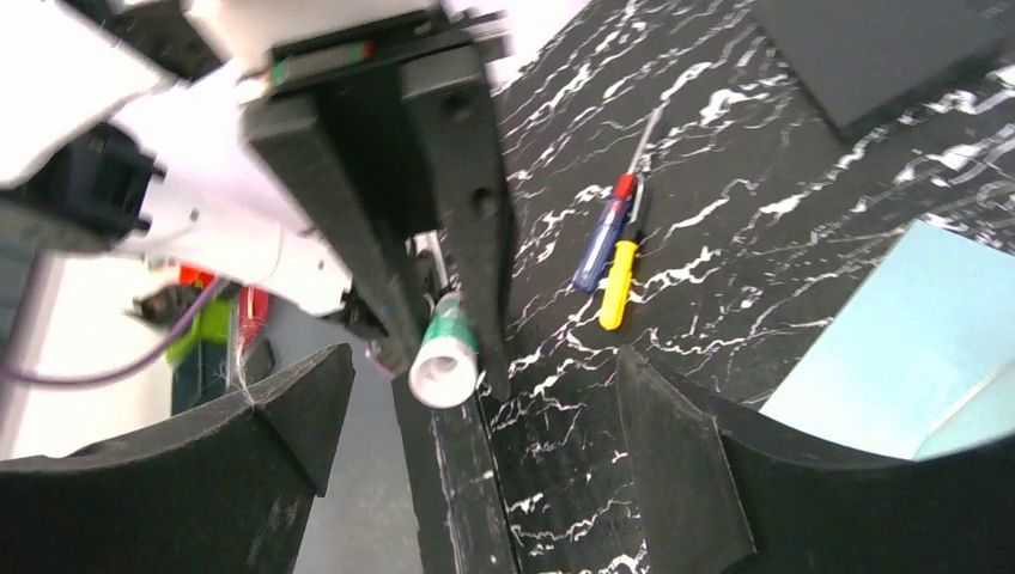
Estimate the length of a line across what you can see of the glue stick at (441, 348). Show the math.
Actual size ~ 1.9 cm
Edge pixels: (422, 341), (477, 363)
Size in pixels = sqrt((477 - 422)**2 + (363 - 341)**2) = 59 px
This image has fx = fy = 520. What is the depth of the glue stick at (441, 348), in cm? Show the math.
Depth = focal length * actual size / size in pixels = 520 * 1.9 / 59 = 16.7 cm
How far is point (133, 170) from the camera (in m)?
0.381
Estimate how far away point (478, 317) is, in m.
0.184
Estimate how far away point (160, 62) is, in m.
0.214
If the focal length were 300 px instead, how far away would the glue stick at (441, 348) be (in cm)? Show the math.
Depth = focal length * actual size / size in pixels = 300 * 1.9 / 59 = 9.7 cm
